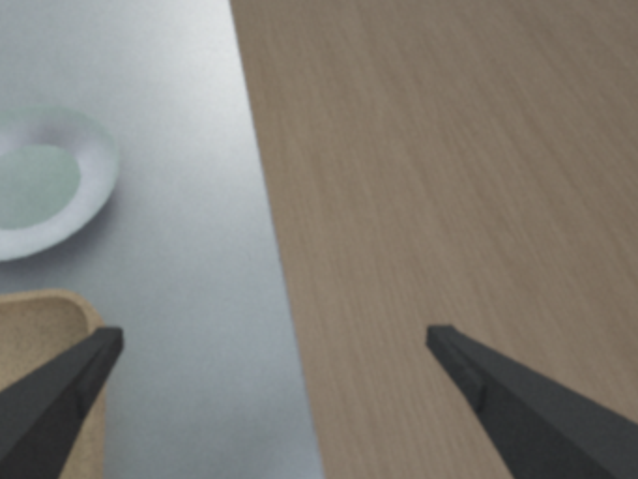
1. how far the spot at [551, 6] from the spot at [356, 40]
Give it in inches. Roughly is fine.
~29 in
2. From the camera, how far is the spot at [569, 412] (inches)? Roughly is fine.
~4 in
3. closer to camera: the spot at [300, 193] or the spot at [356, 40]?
The spot at [300, 193]
